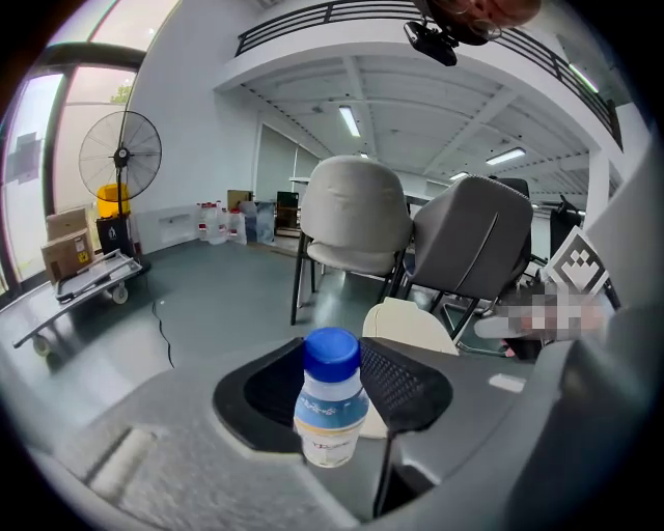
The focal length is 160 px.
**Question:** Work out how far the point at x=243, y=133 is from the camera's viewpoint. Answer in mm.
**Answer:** 2203 mm, roughly.

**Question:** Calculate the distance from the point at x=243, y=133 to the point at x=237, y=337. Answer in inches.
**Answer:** They're about 134.0 in apart.

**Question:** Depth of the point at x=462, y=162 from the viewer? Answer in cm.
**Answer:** 337.4 cm or so.

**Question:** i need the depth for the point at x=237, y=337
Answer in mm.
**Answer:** I'd say 683 mm.

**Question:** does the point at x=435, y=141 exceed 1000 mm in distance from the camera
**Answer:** Yes.

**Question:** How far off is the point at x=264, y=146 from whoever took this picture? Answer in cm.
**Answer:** 289.4 cm or so.

